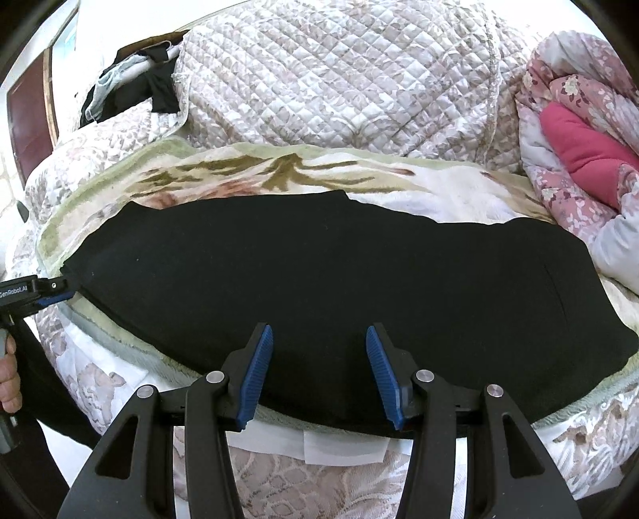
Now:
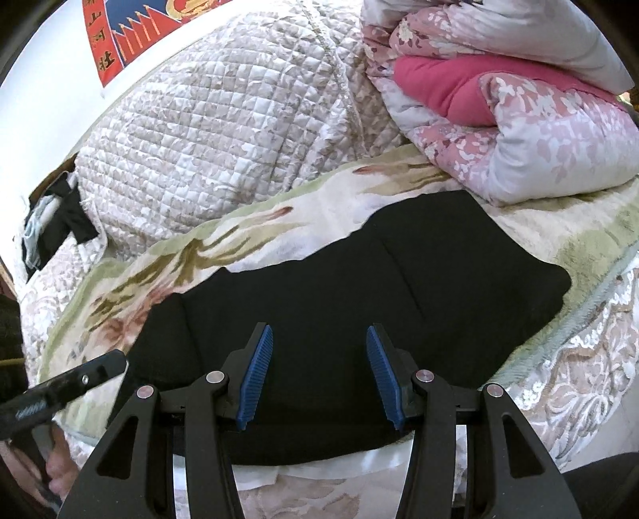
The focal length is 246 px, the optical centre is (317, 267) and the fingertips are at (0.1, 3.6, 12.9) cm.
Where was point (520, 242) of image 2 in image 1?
[612, 303]
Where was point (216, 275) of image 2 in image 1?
[329, 195]
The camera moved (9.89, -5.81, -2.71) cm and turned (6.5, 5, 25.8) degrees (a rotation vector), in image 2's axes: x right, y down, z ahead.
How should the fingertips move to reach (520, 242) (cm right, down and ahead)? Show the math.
Same point in image 1: (612, 303)
Lens distortion: too large to triangulate
Depth by eye ≈ 16.2 cm
Right of the camera ≈ 18.0 cm
Down from the camera ≈ -2.2 cm
Offset = (right, down, depth) − fingertips = (18.0, -2.2, 16.2) − (0.1, 3.6, 12.9) = (17.9, -5.8, 3.3) cm
Is that point where the fingertips would close? no
